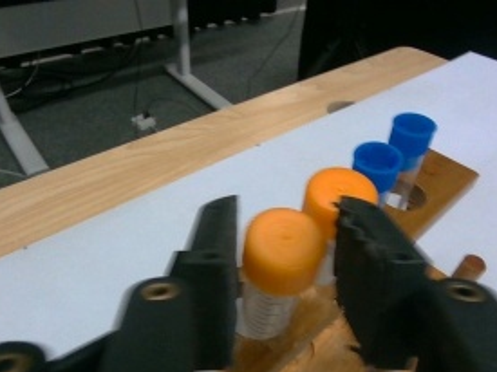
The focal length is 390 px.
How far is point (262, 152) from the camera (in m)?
0.34
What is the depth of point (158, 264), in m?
0.25
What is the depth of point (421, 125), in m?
0.15
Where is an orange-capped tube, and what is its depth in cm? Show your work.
Position in the image: (284, 246)
Endpoints: (244, 272), (314, 274)
Span in the image = √((314 − 244)² + (274 − 272)²) = 70 px
Physical span ≈ 1.6 cm
Distance = focal length × physical span / span in the image = 390 × 1.6 / 70 = 8.9 cm
